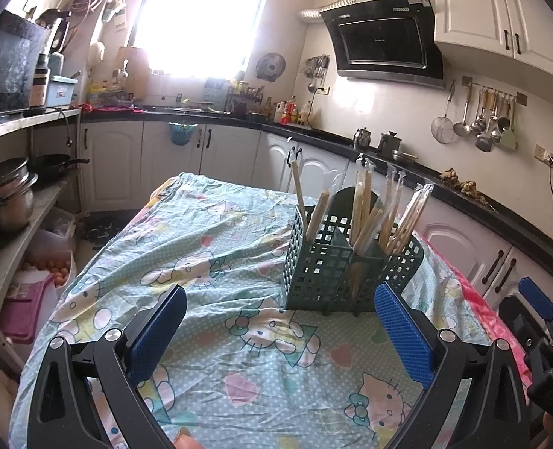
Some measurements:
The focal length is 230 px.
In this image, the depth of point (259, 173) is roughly 164.9 cm.
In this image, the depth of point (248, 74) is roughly 178.6 cm.
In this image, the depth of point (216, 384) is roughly 17.6 cm.
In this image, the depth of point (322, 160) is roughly 113.9 cm.
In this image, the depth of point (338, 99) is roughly 164.3 cm.
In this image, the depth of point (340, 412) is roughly 16.6 cm.
